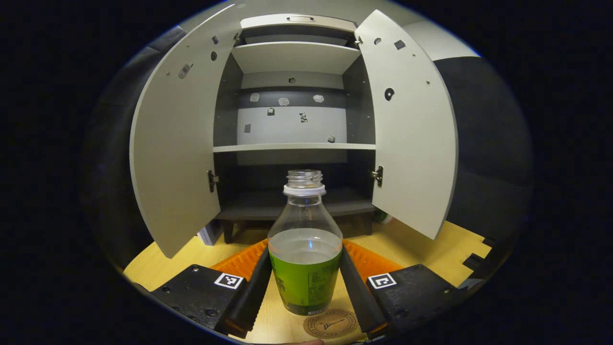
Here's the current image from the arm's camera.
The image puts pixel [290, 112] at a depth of 24.0 inches.
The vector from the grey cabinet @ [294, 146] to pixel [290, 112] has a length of 13.1 inches.
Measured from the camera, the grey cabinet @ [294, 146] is 14.4 inches away.
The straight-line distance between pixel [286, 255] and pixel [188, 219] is 9.7 inches.
